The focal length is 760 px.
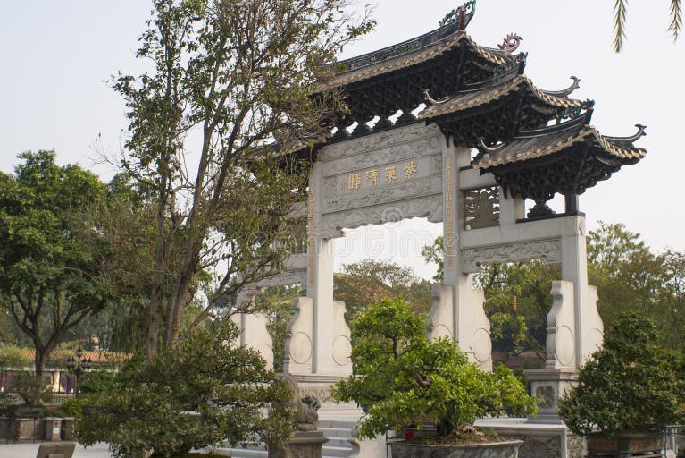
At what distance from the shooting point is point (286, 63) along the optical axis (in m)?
7.98

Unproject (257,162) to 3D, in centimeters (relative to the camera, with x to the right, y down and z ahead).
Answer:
(-88, -69, 793)

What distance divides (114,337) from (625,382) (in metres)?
13.5

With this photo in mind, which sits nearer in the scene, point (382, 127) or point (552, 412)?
point (552, 412)

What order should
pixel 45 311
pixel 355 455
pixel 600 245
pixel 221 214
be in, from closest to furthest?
pixel 221 214, pixel 355 455, pixel 600 245, pixel 45 311

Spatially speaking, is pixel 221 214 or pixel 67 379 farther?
pixel 67 379

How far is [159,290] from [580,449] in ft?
19.3

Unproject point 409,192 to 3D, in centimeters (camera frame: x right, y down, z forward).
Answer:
(118, -64, 1342)

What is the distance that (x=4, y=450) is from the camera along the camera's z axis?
44.4 feet

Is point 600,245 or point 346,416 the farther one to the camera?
point 600,245

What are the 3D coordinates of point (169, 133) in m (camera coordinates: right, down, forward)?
(-1.76, -0.97, 7.73)

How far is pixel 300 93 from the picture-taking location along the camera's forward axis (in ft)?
25.5

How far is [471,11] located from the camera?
43.6 feet

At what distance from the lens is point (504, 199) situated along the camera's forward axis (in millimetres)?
12240

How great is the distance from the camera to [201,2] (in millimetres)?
7643

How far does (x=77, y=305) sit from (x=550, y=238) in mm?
12470

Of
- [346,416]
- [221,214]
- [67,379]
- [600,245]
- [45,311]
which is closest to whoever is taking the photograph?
[221,214]

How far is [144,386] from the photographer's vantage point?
20.6 ft

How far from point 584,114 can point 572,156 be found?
63 centimetres

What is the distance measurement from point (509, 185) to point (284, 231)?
5.42 meters

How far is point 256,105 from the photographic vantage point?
7813mm

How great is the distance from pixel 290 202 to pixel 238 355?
2.14 meters

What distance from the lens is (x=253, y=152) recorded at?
7.87 m
